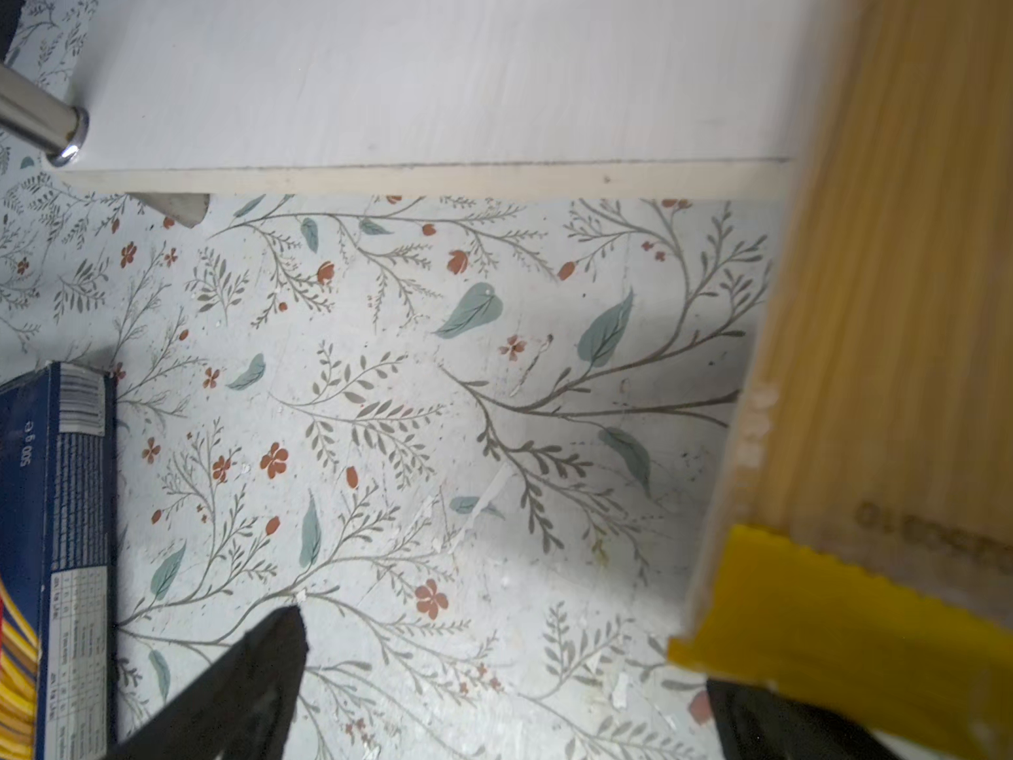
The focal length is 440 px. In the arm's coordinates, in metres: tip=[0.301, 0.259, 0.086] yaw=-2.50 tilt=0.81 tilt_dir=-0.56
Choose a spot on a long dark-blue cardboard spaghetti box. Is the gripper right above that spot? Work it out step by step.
Long dark-blue cardboard spaghetti box: pixel (32, 631)
Spot straight below the gripper: (571, 584)
Offset right in the image ~ -0.250 m
Offset up in the image ~ -0.025 m
Image right, in the arm's axes = (cos(yaw), sin(yaw)) = (cos(-2.50), sin(-2.50)) = (-0.801, -0.598)
Image up, in the arm's axes = (-sin(yaw), cos(yaw)) = (0.598, -0.801)
Move = offset right * image right + offset up * image up = -0.250 * (-0.801, -0.598) + (-0.025) * (0.598, -0.801) = (0.185, 0.170) m
Goal = tip + move = (0.301, 0.259) + (0.185, 0.170) = (0.486, 0.429) m
Length of the move = sqrt(0.185**2 + 0.170**2) = 0.251 m
Lined up (within 0.02 m)? 0.251 >= 0.02, so no
